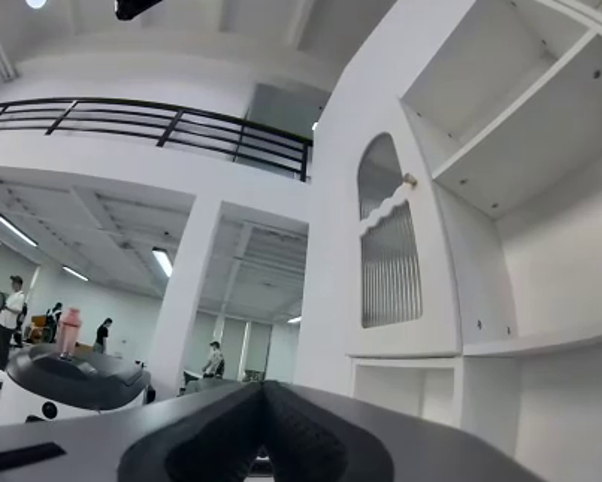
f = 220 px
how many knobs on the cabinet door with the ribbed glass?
Just one
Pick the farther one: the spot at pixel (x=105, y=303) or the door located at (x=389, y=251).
the spot at pixel (x=105, y=303)
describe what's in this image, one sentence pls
A tilted, low view inside a bright white two-level space, with a white cabinet with a ribbed-glass door and open shelves on the right, a black-railed balcony above, a pink bottle on a dark surface at left, and a few people in the background.
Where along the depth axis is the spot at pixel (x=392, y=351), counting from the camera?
1.3 feet
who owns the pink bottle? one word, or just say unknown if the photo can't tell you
Unknown
